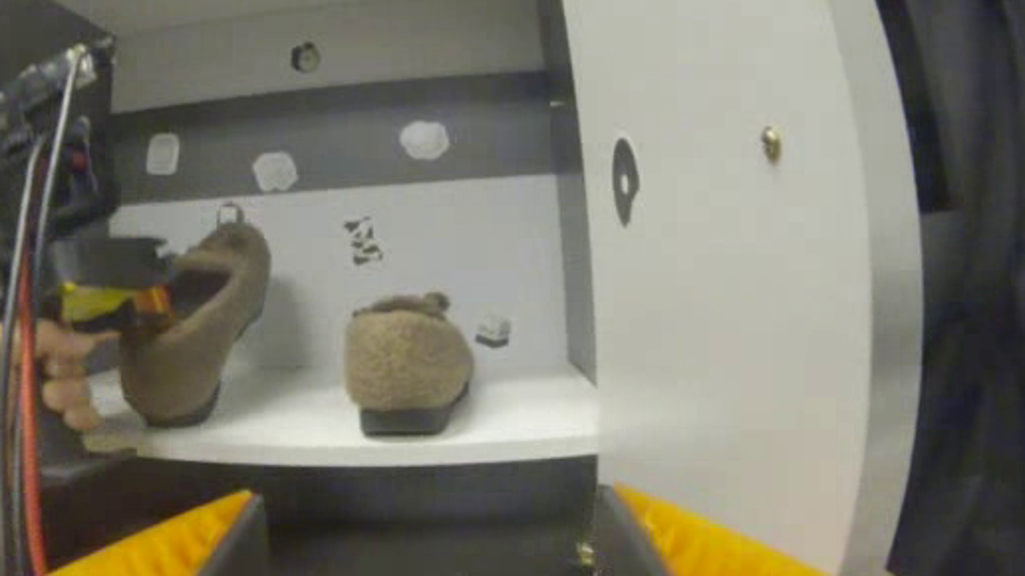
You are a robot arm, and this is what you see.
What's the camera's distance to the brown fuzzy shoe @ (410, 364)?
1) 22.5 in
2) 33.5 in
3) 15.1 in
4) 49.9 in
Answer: 3) 15.1 in
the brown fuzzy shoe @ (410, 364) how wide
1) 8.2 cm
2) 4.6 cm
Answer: 1) 8.2 cm
